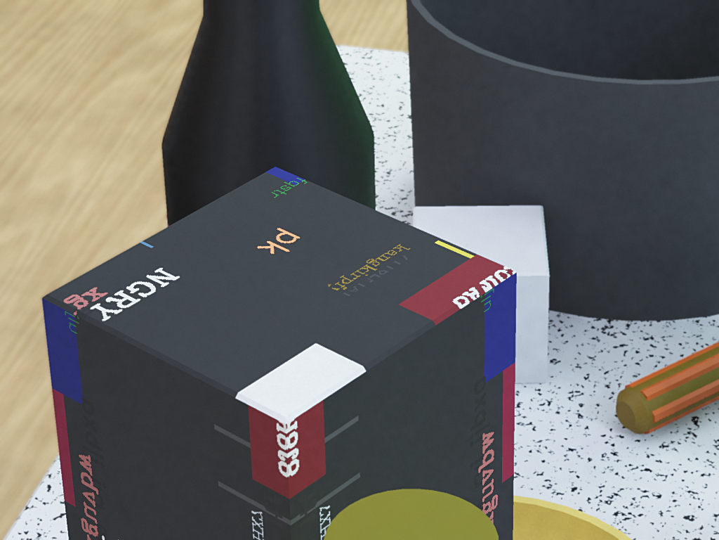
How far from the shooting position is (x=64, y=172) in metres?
2.23

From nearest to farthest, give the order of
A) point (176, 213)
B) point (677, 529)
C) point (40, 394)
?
point (176, 213) → point (677, 529) → point (40, 394)

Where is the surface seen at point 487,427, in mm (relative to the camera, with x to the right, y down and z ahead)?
(27, 33, 494)

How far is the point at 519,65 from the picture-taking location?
79.9cm

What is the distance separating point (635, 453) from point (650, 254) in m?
0.08

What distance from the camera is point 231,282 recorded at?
1.573 ft

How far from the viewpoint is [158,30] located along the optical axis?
2483mm

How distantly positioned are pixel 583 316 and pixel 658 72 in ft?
0.53

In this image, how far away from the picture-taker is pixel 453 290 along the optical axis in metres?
0.47

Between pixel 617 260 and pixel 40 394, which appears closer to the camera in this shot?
pixel 617 260

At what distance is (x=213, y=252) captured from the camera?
19.26 inches

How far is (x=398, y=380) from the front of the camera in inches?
18.21

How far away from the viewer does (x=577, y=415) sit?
2.593 ft

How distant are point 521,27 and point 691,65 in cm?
7.2

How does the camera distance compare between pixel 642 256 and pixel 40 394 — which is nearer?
pixel 642 256

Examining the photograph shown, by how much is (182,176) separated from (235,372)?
0.686ft

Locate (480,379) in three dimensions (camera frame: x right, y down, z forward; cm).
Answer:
(2.5, 2.2, 48.5)

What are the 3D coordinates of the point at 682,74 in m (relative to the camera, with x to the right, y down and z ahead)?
(0.130, -0.079, 0.962)

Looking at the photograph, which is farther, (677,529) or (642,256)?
(642,256)

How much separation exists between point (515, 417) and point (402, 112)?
0.22 m

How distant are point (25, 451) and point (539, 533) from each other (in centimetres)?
120.2

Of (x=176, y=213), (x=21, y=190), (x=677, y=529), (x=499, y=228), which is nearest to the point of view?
(x=176, y=213)

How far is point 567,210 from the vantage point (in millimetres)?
819
